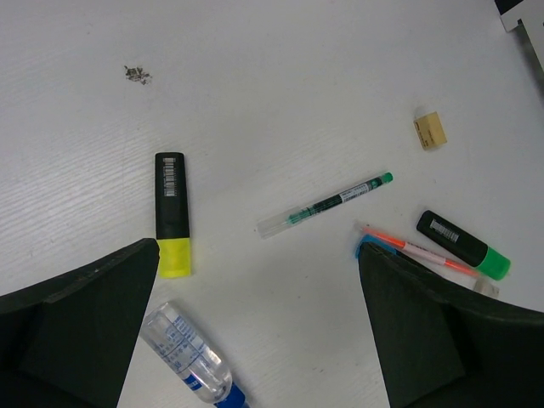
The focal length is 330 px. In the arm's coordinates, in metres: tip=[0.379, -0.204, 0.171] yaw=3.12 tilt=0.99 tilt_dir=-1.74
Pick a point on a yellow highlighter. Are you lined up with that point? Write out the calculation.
Yellow highlighter: pixel (171, 183)
Spot straight below the gripper: (224, 242)
Error right in the image: about -0.046 m
Error up in the image: about 0.049 m
Image right, in the arm's axes = (cos(yaw), sin(yaw)) = (cos(3.12), sin(3.12)) = (-1.000, 0.022)
Image up, in the arm's axes = (-sin(yaw), cos(yaw)) = (-0.022, -1.000)
Move = error right * image right + error up * image up = -0.046 * (-1.000, 0.022) + 0.049 * (-0.022, -1.000) = (0.045, -0.050) m
Target = tip + move = (0.379, -0.204) + (0.045, -0.050) = (0.424, -0.254) m
Distance to move = sqrt(0.045^2 + (-0.050)^2) = 0.067 m
Lined up (within 0.02 m)? 0.067 >= 0.02, so no
